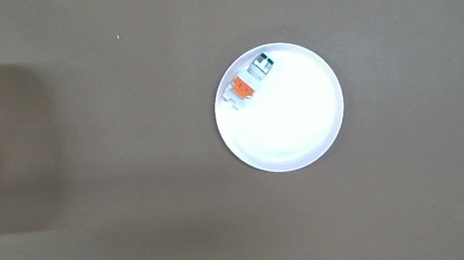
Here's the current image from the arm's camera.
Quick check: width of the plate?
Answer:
18.5 cm
